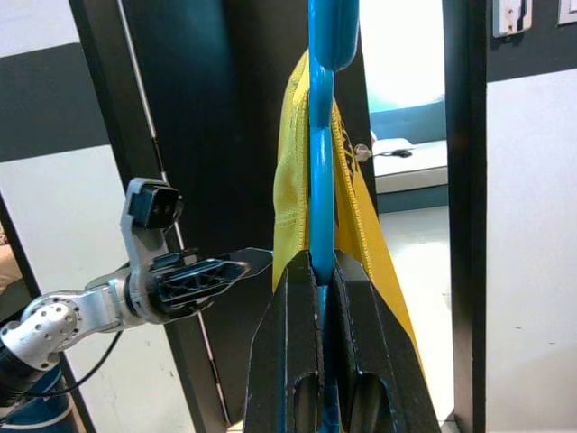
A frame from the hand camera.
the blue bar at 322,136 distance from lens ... 10 cm
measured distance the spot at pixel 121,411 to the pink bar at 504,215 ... not in this picture
